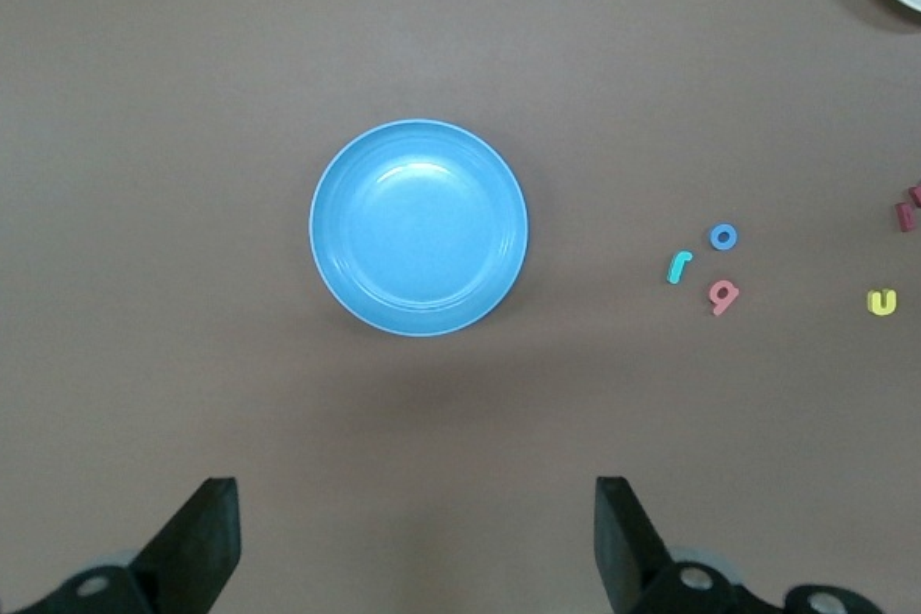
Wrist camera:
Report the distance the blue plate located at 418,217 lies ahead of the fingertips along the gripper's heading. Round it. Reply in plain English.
For the fingertips to be even with the blue plate located at 418,217, the arm must advance 41 centimeters.

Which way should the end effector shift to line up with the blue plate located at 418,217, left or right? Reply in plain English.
The side of the gripper that the blue plate located at 418,217 is on is the left.

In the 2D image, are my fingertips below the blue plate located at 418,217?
Yes.

